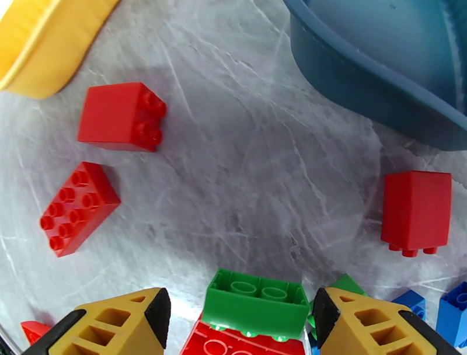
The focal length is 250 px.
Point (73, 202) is 0.7 in above the tabletop.
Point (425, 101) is 2.5 in above the tabletop.
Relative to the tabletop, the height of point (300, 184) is 0.0 in.
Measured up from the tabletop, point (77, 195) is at 0.7 in.
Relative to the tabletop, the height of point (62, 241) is 0.7 in.
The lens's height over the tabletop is 5.2 in.
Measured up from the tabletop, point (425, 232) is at 1.2 in.
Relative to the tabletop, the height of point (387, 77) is 2.5 in.
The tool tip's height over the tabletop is 1.6 in.
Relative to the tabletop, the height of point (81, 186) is 0.8 in.
